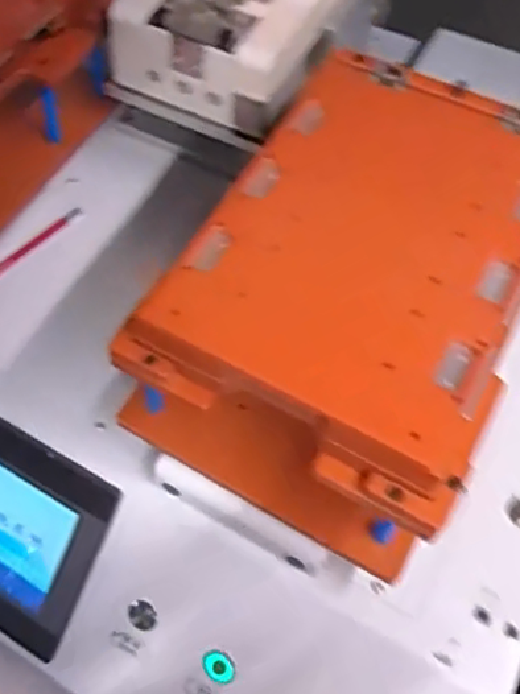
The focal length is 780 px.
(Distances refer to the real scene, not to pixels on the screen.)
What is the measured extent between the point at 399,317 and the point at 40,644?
0.355 m

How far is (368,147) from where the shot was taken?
0.475 metres

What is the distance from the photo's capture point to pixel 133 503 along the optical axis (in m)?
0.532

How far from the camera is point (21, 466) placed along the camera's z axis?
1.812ft

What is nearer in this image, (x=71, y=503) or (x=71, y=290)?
(x=71, y=503)

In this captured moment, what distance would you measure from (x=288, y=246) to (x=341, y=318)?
2.03 inches

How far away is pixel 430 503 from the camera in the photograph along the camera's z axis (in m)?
0.398

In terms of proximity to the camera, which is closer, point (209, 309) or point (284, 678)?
point (209, 309)

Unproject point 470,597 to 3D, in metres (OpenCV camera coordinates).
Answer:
(0.124, 0.152, 0.520)

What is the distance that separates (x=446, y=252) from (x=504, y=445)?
0.198 metres

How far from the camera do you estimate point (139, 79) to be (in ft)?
1.887

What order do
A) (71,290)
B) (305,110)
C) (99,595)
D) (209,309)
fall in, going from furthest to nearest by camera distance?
(71,290) > (99,595) > (305,110) > (209,309)

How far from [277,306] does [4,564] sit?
0.301 meters

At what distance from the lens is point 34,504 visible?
55.2 centimetres

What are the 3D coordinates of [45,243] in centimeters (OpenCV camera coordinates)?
(-17.8, -8.6, 62.4)

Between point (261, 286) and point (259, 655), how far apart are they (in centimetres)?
25.3

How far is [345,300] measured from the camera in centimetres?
42.0

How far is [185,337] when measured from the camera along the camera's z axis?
0.399m

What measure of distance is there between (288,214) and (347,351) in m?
0.092

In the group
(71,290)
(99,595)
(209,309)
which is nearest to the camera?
(209,309)

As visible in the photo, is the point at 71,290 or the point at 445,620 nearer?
the point at 445,620

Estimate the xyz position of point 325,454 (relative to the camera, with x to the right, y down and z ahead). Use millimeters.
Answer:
(30, 54, 411)

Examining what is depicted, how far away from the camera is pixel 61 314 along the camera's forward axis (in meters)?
0.599
